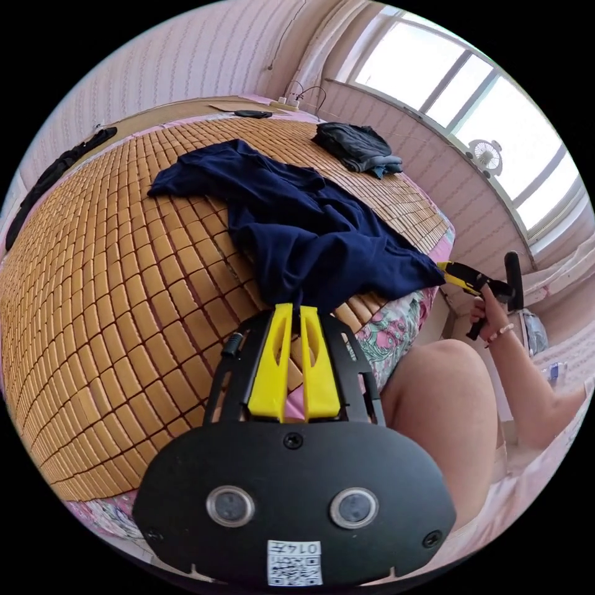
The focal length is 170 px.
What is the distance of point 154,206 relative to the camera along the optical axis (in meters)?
0.207

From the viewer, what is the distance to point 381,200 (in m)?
0.407

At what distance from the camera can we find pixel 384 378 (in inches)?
8.51

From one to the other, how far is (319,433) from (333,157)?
0.658 m

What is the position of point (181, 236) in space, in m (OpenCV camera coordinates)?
(-0.157, -0.083, 0.198)

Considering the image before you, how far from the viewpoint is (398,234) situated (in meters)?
0.328

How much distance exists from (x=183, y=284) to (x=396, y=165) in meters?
0.815

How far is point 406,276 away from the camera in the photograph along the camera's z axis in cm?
27.0

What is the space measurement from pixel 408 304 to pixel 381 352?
0.117 m

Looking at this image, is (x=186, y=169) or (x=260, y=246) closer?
(x=260, y=246)

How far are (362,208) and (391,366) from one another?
0.311 metres

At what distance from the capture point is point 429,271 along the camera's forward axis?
0.281 metres

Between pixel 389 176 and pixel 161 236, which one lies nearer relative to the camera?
pixel 161 236

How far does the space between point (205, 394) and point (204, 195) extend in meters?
0.292

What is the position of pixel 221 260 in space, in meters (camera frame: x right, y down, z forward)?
(-0.093, -0.046, 0.200)

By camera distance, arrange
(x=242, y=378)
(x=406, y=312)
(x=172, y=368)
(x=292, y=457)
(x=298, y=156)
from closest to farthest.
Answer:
(x=292, y=457) → (x=242, y=378) → (x=172, y=368) → (x=406, y=312) → (x=298, y=156)

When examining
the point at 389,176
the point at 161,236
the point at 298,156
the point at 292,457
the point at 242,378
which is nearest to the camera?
the point at 292,457

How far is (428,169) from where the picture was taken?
0.889 m

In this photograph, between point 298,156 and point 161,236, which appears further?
point 298,156

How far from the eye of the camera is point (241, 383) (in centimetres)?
6.7

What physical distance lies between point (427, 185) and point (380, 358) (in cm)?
152.7

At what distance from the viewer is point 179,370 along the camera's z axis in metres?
0.140

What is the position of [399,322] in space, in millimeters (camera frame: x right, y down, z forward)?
(164, 39, 251)
